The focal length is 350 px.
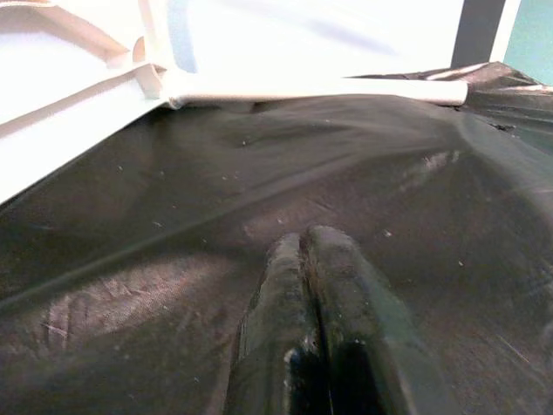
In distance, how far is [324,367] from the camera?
0.203 feet

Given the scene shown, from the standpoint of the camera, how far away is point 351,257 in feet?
0.235

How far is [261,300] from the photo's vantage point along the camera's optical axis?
65 mm

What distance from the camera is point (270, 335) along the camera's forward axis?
0.058m

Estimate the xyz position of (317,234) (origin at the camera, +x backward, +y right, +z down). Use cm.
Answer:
(-8.3, 1.0, 0.6)

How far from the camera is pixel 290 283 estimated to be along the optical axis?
68mm

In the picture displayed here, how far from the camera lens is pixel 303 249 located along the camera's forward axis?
8.2cm

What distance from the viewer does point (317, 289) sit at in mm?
69

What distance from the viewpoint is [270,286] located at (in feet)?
0.205

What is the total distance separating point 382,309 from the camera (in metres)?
0.060
